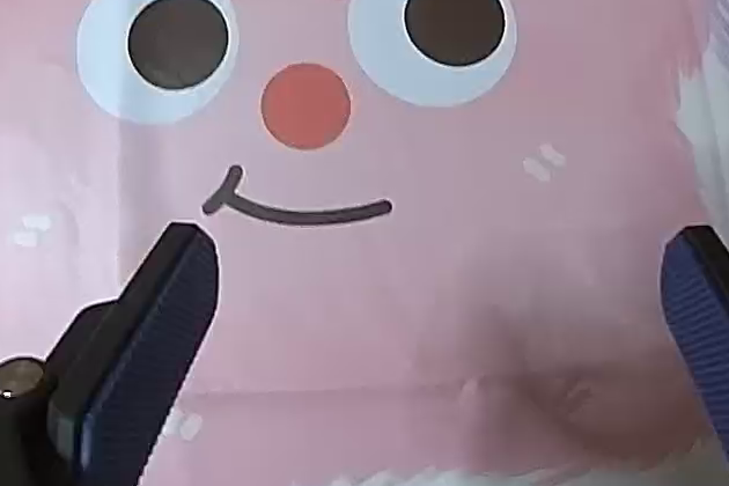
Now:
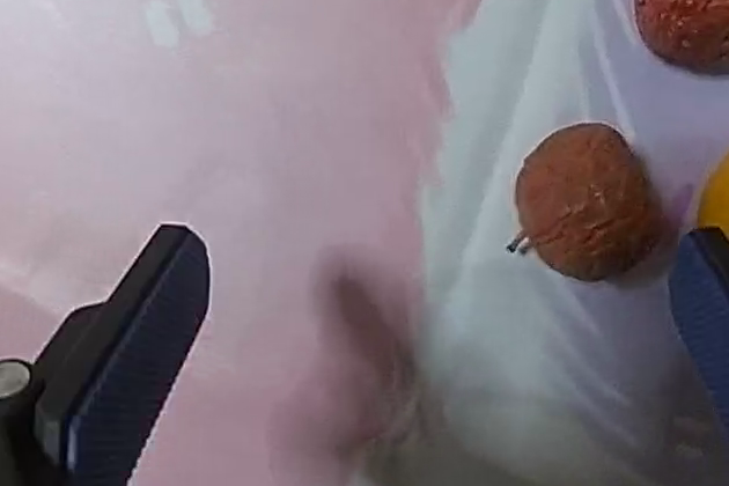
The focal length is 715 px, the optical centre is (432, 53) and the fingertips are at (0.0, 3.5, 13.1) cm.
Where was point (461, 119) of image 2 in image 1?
[698, 149]
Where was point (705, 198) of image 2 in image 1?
out of view
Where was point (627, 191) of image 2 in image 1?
out of view
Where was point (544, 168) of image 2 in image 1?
out of view
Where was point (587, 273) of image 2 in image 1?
out of view
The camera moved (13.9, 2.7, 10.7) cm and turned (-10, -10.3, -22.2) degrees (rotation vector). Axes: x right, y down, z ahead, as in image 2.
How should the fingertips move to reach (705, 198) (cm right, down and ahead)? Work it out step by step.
In image 1: out of view, so can't triangulate
Estimated depth ~ 14.6 cm
Right of the camera ~ 6.0 cm
Down from the camera ~ 3.2 cm
Offset = (right, down, depth) - fingertips = (6.0, 3.2, 14.6) - (0.0, 3.5, 13.1) = (6.0, -0.3, 1.5) cm
Between the fingers? no
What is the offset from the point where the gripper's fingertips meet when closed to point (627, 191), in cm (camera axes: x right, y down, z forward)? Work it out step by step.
In image 1: out of view, so can't triangulate
Estimated depth ~ 13.6 cm
Right of the camera ~ 3.9 cm
Down from the camera ~ 2.7 cm
Offset = (right, down, depth) - fingertips = (3.9, 2.7, 13.6) - (0.0, 3.5, 13.1) = (3.9, -0.8, 0.5) cm
Between the fingers? maybe
